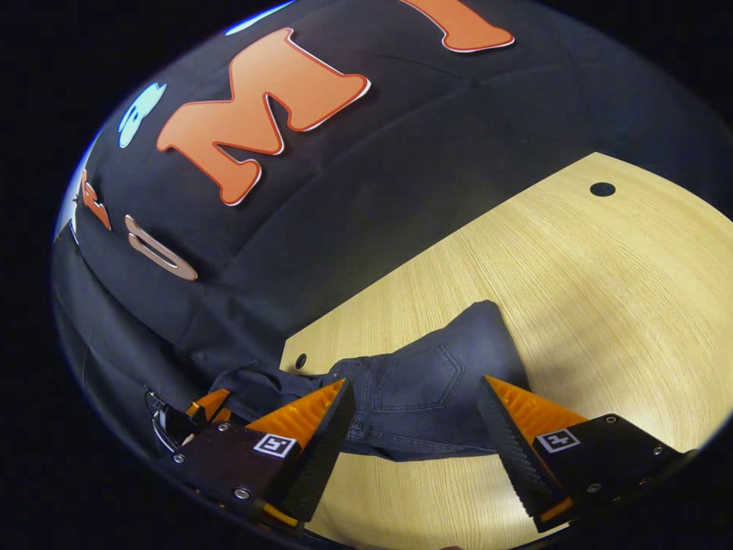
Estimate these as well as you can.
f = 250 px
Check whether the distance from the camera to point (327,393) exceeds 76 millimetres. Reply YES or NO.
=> YES
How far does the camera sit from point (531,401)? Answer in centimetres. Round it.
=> The depth is 9 centimetres.
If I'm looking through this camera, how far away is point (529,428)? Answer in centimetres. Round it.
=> Estimated at 7 centimetres.
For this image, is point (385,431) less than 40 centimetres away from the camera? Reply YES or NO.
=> YES
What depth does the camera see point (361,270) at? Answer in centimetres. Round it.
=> About 58 centimetres from the camera.
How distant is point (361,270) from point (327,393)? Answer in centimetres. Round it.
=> They're about 46 centimetres apart.
